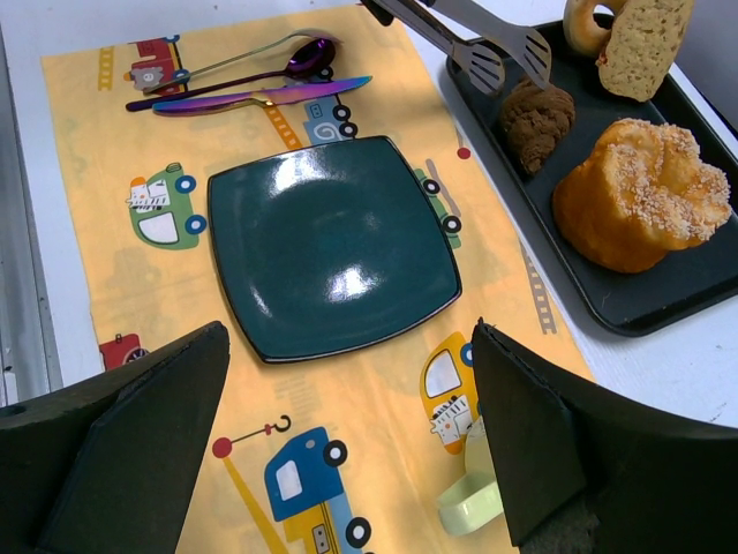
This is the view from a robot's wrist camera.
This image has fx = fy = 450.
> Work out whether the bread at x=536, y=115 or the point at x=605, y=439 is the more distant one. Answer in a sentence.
As for the bread at x=536, y=115 and the point at x=605, y=439, the farther away is the bread at x=536, y=115.
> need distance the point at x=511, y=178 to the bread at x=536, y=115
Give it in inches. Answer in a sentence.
Measured point to point, the point at x=511, y=178 and the bread at x=536, y=115 are 2.5 inches apart.
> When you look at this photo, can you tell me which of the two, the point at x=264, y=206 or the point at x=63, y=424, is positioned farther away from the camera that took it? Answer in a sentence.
Between the point at x=63, y=424 and the point at x=264, y=206, the one that lies farther from the camera is the point at x=264, y=206.
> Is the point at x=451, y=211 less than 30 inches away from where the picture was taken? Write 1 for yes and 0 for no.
1
